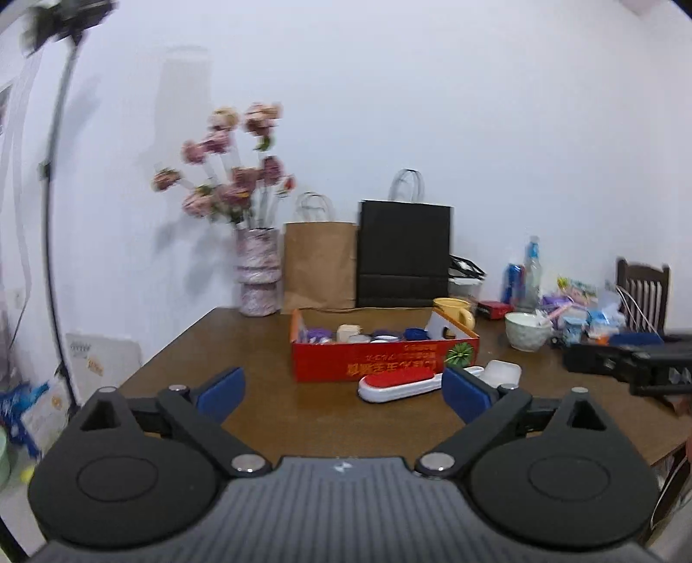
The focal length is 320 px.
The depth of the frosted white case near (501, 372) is 45.9 centimeters.
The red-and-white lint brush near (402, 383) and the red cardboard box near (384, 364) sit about 6.3 centimeters from each other.
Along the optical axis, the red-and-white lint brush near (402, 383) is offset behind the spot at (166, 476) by 40.9 centimeters.
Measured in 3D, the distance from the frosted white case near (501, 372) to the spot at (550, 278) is 74.3 centimeters.
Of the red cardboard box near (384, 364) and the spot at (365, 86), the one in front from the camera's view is the red cardboard box near (384, 364).
